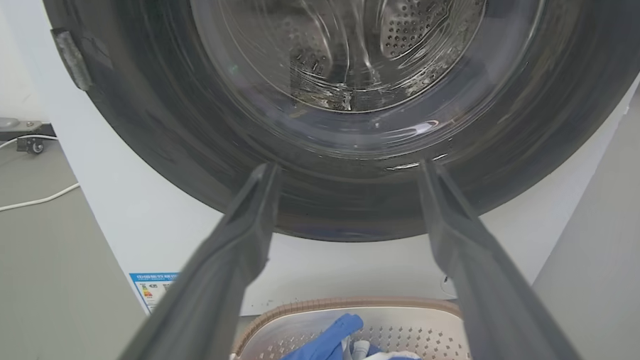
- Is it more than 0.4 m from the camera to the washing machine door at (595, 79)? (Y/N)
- N
